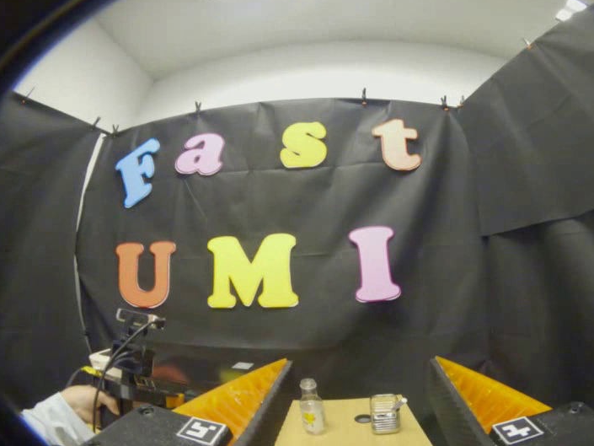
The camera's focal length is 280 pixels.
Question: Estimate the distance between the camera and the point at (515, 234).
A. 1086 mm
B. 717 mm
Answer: B.

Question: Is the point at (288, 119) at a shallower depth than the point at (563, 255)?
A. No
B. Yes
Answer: A.

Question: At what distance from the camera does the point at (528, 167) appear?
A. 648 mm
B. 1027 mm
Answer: A.

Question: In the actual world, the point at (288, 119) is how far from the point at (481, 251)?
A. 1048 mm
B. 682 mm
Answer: A.

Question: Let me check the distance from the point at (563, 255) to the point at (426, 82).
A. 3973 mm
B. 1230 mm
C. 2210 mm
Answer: B.

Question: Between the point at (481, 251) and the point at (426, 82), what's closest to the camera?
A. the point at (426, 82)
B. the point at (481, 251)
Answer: B.

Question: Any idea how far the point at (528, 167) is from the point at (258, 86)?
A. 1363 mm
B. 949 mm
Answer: A.

